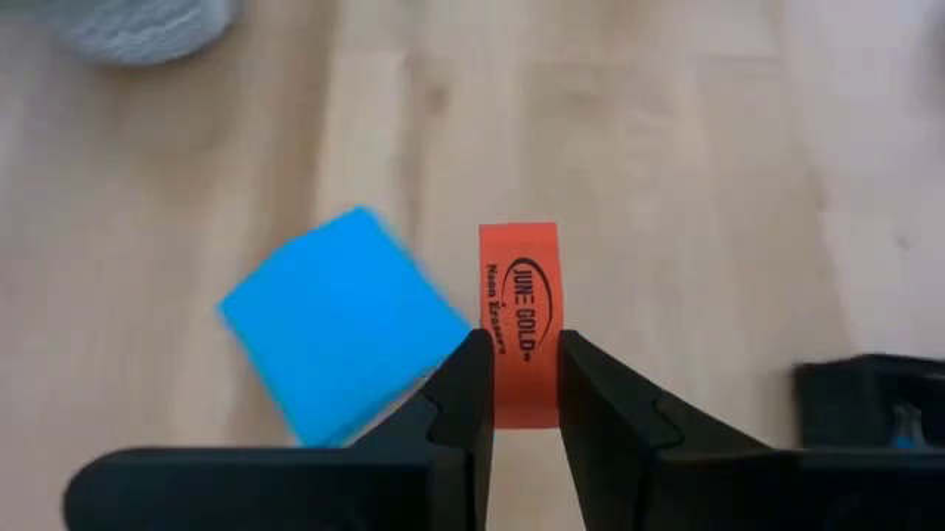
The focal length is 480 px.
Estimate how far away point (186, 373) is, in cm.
18.5
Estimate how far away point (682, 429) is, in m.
0.06
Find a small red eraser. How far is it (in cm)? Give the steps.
Location: (519, 301)
Edges: (521, 223), (521, 428)
Apparent size = 428 - 223 = 205 px
True size ≈ 4.3 cm
Depth = focal length * true size / apparent size = 480 * 4.3 / 205 = 10.1 cm
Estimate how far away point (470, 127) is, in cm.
22.8
